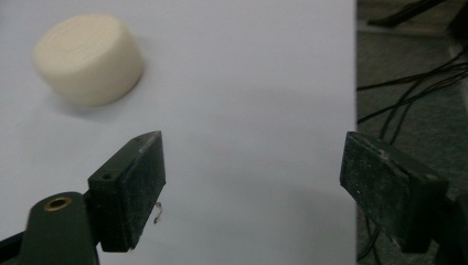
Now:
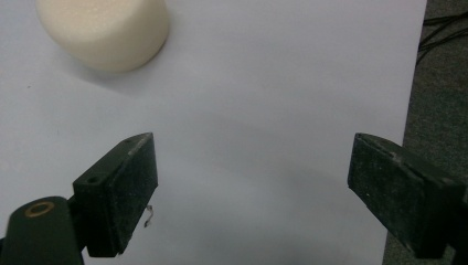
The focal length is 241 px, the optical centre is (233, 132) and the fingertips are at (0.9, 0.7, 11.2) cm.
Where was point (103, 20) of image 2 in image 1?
[85, 56]
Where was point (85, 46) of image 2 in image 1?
[66, 77]
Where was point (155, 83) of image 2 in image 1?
[129, 111]
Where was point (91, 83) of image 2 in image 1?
[71, 117]
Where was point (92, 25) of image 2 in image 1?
[75, 61]
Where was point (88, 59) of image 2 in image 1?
[71, 91]
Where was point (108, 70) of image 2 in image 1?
[88, 103]
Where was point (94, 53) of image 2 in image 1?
[73, 83]
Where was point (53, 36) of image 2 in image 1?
[41, 73]
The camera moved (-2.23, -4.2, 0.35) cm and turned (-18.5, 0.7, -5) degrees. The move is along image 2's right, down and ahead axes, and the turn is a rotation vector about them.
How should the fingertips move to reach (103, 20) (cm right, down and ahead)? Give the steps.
Match in image 1: (85, 56)
Lens distortion: small
Corrected for the turn = (85, 56) rotated by (18.5, -0.7, 5) degrees = (64, -61)
Shift in y = -61 − 20 = -81 px
Pixels from centre = -61 − 132 = -193 px
Depth = (focal length × move down − pixels from centre × move ahead) ÷ shift = (241 × (-4.2) − (-193) × 0.35) ÷ (-81) = (-1012.2 − (-67.55)) ÷ (-81) = -944.65 ÷ (-81) = 11.7 cm
Right of the camera = (x − centre x) × depth ÷ focal length = (103 − 233) × 11.7 ÷ 241 = -6.3 cm
Down from the camera = (y − centre y) × depth ÷ focal length = (20 − 132) × 11.7 ÷ 241 = -5.4 cm
Offset = (right, down, depth) − fingertips = (-6.3, -5.4, 11.7) − (0.9, 0.7, 11.2) = (-7.2, -6.1, 0.5) cm
Would the fingertips close on that exact spot? no
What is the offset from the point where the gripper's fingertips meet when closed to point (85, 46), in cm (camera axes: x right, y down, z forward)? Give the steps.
Match in image 1: (66, 77)
Lens distortion: small
Corrected for the turn = (66, 77) rotated by (18.5, -0.7, 5) degrees = (45, -34)
Shift in y = -34 − 46 = -80 px
Pixels from centre = -34 − 132 = -166 px
Depth = (focal length × move down − pixels from centre × move ahead) ÷ shift = (241 × (-4.2) − (-166) × 0.35) ÷ (-80) = (-1012.2 − (-58.1)) ÷ (-80) = -954.1 ÷ (-80) = 11.9 cm
Right of the camera = (x − centre x) × depth ÷ focal length = (85 − 233) × 11.9 ÷ 241 = -7.3 cm
Down from the camera = (y − centre y) × depth ÷ focal length = (46 − 132) × 11.9 ÷ 241 = -4.2 cm
Offset = (right, down, depth) − fingertips = (-7.3, -4.2, 11.9) − (0.9, 0.7, 11.2) = (-8.2, -4.9, 0.7) cm
Would the fingertips close on that exact spot? no
